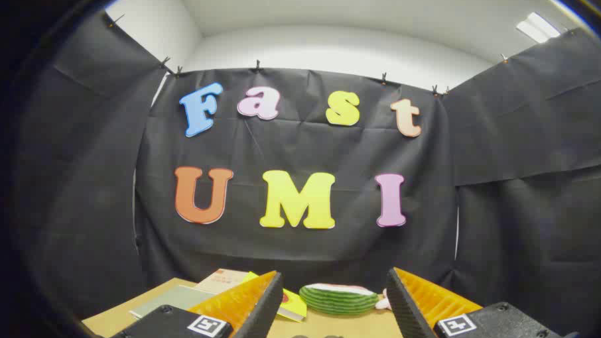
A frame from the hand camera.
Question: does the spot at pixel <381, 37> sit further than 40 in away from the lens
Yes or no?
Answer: Yes.

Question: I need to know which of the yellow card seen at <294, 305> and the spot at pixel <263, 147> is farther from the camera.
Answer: The spot at pixel <263, 147> is further away.

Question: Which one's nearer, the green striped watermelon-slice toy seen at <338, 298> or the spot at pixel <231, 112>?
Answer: The green striped watermelon-slice toy seen at <338, 298> is closest.

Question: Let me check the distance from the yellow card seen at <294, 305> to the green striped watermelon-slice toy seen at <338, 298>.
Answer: Roughly 6.6 in in a straight line.

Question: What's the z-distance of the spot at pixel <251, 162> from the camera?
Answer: 44.5 in or so.

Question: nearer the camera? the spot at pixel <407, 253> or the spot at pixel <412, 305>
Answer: The spot at pixel <412, 305> is closest.

